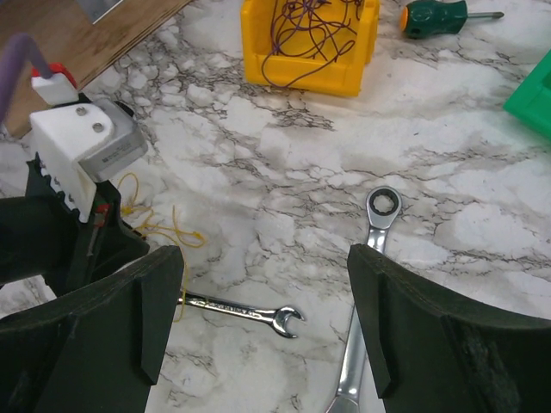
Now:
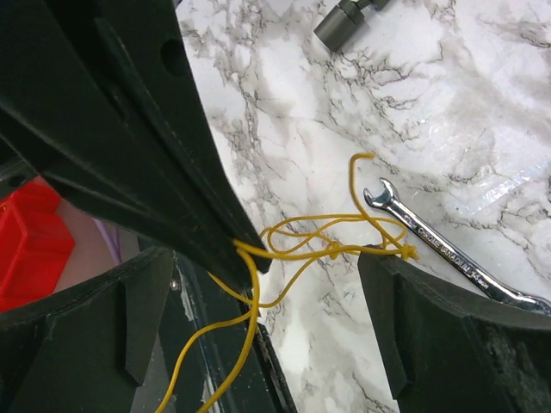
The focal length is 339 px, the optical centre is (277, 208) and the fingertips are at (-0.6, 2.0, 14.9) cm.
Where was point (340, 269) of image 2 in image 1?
[170, 366]
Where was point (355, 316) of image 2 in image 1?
[197, 393]
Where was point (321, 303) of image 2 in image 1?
[169, 402]
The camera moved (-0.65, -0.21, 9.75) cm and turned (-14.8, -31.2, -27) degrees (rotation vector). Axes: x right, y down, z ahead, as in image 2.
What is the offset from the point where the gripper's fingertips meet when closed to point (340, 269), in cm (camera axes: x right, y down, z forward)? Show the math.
In image 1: (170, 366)
Lens distortion: too large to triangulate
Depth by eye ≈ 27.7 cm
Right of the camera = (x − centre x) × depth / focal length = (340 − 277) × 27.7 / 339 = 5.1 cm
Down from the camera = (y − centre y) × depth / focal length = (269 − 208) × 27.7 / 339 = 5.0 cm
Offset = (right, down, depth) − fingertips = (5.1, 5.0, 27.7) − (-0.6, 2.0, 14.9) = (5.7, 3.0, 12.8) cm
Would the fingertips close on that exact spot? no
